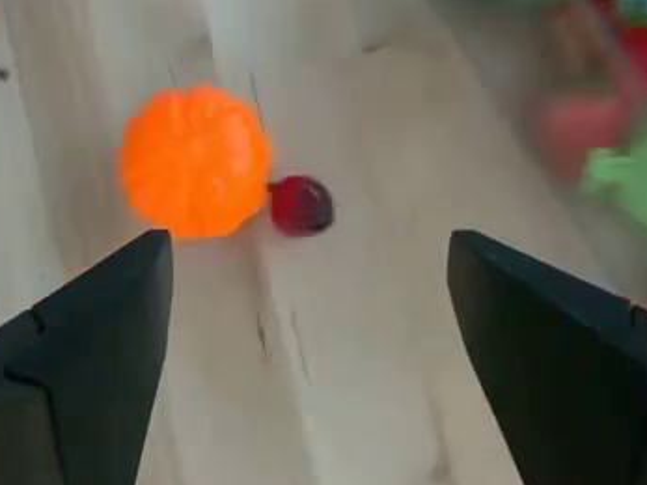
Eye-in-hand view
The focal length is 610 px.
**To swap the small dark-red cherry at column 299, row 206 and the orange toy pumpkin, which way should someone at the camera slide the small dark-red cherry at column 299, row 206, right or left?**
Left.

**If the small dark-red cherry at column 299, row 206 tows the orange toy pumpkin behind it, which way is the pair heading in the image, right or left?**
Right.

